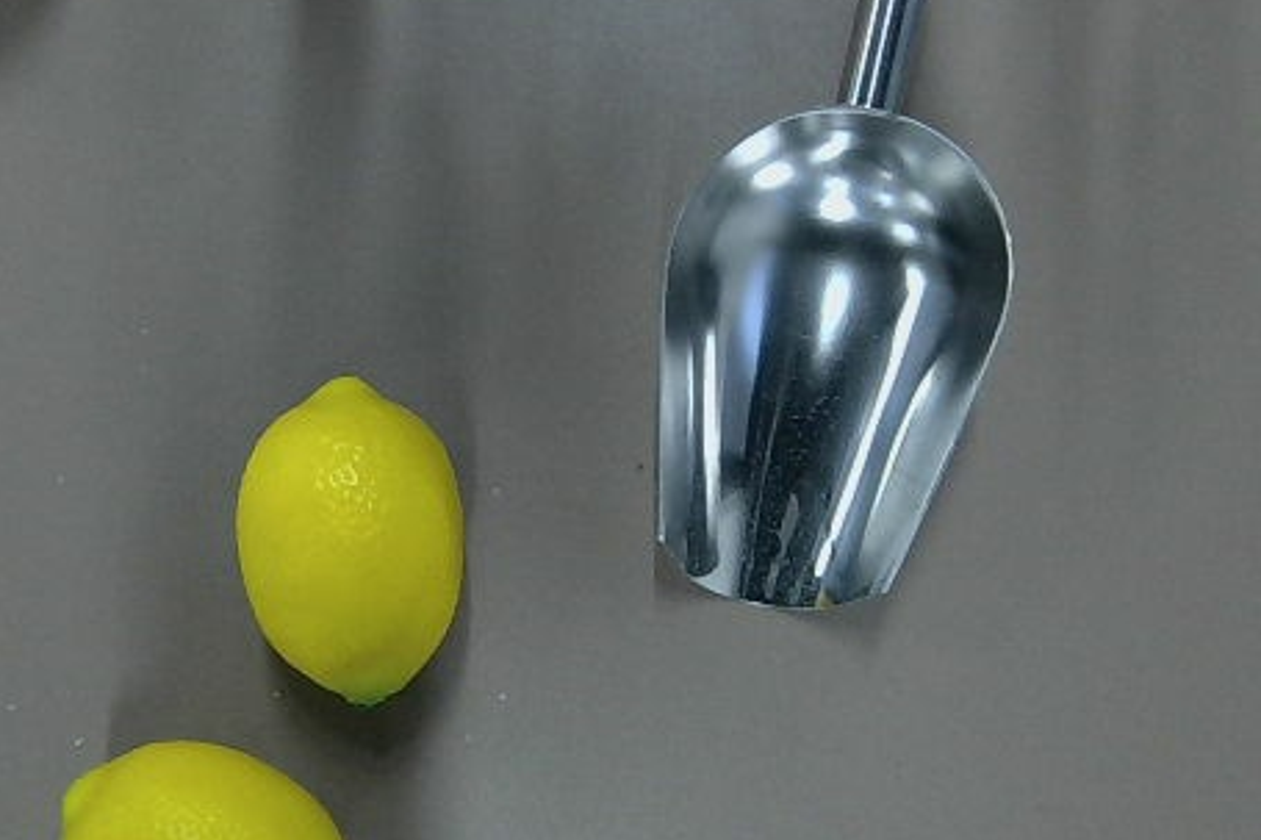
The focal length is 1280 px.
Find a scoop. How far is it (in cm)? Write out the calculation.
Position in the image: (830, 383)
Opposite edges: (729, 150), (1009, 257)
Apparent size = √((1009 - 729)² + (257 - 150)²) = 300 px
Physical size ≈ 8.4 cm
Distance = focal length × physical size / apparent size = 1280 × 8.4 / 300 = 35.8 cm
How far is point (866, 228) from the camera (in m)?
0.37
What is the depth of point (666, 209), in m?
0.41
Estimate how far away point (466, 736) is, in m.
0.40
